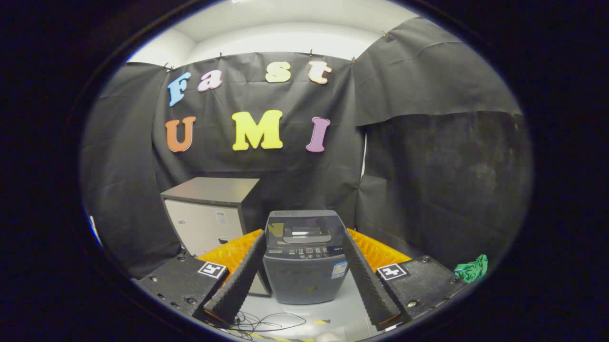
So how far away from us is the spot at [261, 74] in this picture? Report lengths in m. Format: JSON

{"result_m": 0.698}

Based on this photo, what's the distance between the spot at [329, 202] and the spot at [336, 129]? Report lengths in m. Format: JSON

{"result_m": 0.531}

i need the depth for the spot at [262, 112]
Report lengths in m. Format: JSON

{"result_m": 0.760}

